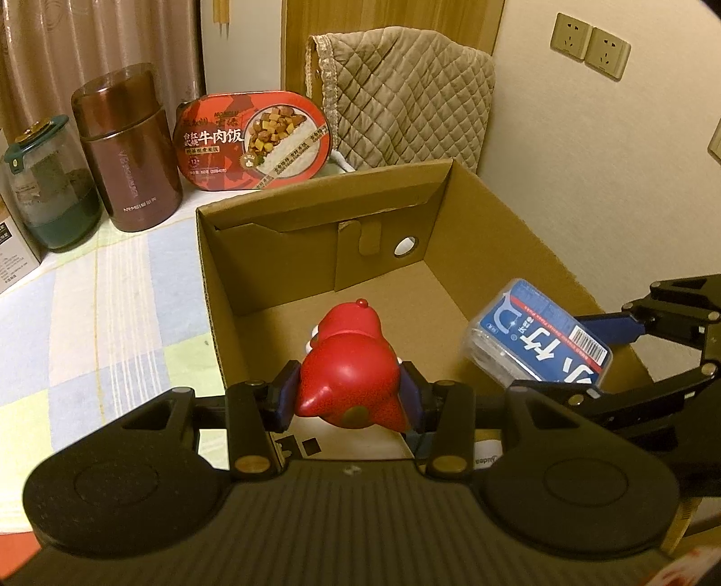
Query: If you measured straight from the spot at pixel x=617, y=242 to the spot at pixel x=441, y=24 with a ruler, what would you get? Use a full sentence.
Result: The actual distance between the spot at pixel x=617, y=242 and the spot at pixel x=441, y=24 is close to 565 millimetres.
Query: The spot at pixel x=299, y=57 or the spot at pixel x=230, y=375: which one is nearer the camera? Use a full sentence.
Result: Of the two, the spot at pixel x=299, y=57 and the spot at pixel x=230, y=375, the one nearest the camera is the spot at pixel x=230, y=375.
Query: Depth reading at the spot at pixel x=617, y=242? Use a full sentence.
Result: The depth of the spot at pixel x=617, y=242 is 536 millimetres.
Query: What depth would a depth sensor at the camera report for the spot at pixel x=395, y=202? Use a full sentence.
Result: The range from the camera to the spot at pixel x=395, y=202 is 266 millimetres.
